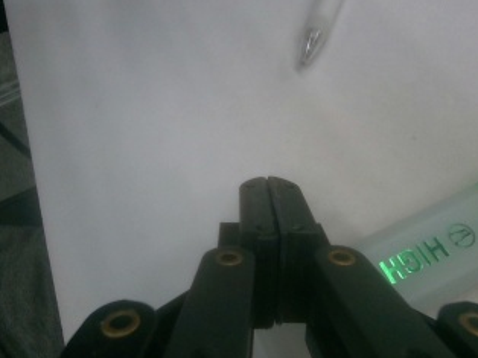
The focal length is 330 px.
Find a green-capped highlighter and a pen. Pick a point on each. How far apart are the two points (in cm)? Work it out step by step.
Green-capped highlighter: at (458, 242), depth ≈ 9.2 cm
Pen: at (318, 22), depth ≈ 15.5 cm
Gap in the image plane ≈ 9.5 cm
Depth gap = 15.5 − 9.2 = 6.3 cm
Straight-line distance = √(gap in the image plane² + depth gap²) = √(9.5² + 6.3²) = 11.4 cm
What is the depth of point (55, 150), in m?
0.147
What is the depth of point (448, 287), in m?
0.089
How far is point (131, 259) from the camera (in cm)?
11.9
